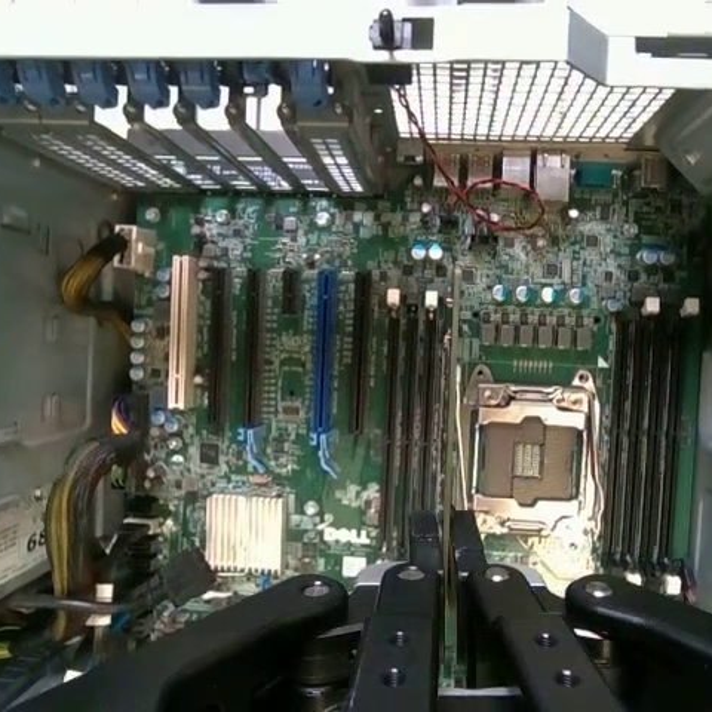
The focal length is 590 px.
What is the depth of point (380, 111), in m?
0.26
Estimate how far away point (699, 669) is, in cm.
8.5
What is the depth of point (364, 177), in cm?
28.8
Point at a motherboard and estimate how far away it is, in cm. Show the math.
Location: (355, 364)
Edges: (133, 386), (692, 374)
Size in the image = √((692 - 133)² + (386 - 374)²) = 559 px
Real size ≈ 31.7 cm
Depth = focal length · real size / size in the image = 590 · 31.7 / 559 = 33.5 cm
